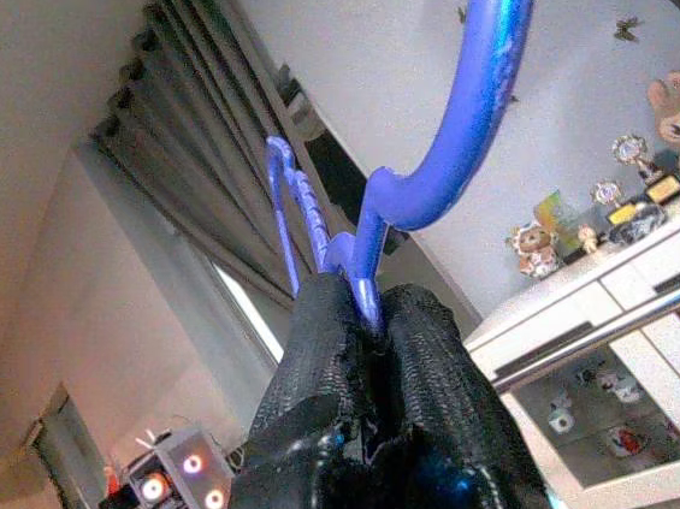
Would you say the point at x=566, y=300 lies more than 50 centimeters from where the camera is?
Yes
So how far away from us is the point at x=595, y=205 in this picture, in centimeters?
109.5 centimeters
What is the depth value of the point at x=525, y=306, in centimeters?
105.1 centimeters
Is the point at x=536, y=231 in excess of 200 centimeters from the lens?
No
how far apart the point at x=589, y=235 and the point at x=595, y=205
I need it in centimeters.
7.5 centimeters
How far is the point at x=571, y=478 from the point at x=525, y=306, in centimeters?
37.5 centimeters
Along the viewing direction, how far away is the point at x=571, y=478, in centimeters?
103.2 centimeters
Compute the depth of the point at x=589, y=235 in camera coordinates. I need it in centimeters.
107.4 centimeters
